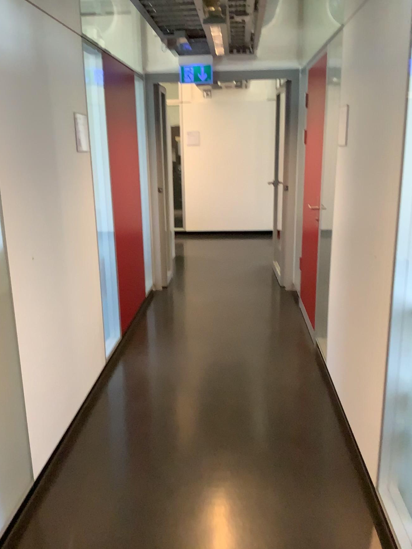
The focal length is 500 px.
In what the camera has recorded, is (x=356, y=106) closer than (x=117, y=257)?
Yes

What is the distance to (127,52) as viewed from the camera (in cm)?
484

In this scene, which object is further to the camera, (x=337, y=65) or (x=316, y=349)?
(x=316, y=349)

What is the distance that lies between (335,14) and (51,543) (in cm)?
297

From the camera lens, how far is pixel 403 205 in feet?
6.00

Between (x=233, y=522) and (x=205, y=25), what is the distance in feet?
10.2

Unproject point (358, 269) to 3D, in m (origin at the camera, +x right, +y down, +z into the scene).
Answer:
(0.72, -0.02, 2.36)

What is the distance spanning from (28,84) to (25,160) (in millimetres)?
337

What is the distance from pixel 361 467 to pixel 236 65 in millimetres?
3903

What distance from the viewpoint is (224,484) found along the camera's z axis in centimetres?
232

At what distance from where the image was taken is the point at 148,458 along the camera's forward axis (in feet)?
8.24

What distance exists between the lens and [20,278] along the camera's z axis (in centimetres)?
215

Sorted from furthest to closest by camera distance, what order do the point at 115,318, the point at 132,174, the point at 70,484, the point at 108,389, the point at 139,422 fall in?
the point at 132,174 > the point at 115,318 > the point at 108,389 > the point at 139,422 > the point at 70,484

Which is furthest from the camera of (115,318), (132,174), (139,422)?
(132,174)

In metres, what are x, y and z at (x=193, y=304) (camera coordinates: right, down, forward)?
(-0.12, 0.29, 4.83)

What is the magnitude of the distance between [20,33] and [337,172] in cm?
206

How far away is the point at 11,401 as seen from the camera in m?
2.05

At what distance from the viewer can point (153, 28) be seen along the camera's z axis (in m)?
3.50

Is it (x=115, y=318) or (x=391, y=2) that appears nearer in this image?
(x=391, y=2)

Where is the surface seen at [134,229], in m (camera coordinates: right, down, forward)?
(-0.66, -0.42, 4.61)

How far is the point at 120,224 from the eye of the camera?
4018 millimetres

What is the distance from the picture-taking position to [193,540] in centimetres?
199

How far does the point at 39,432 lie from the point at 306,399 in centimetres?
155
